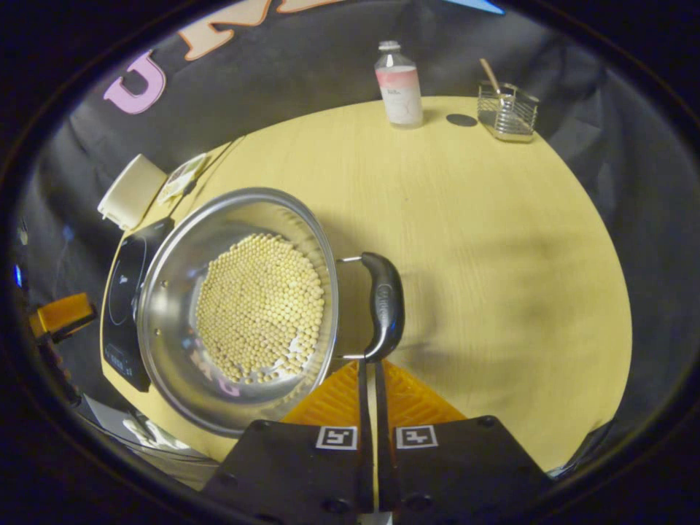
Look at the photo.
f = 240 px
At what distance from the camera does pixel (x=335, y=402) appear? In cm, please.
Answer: 9.0 centimeters
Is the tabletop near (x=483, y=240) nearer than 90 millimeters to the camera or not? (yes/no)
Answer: no
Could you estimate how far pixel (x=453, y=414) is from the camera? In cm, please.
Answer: 7.2 centimeters
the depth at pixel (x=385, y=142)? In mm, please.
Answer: 319 millimeters
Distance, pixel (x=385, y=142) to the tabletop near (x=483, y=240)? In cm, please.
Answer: 23.4 centimeters
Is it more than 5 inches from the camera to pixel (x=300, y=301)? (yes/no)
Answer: yes
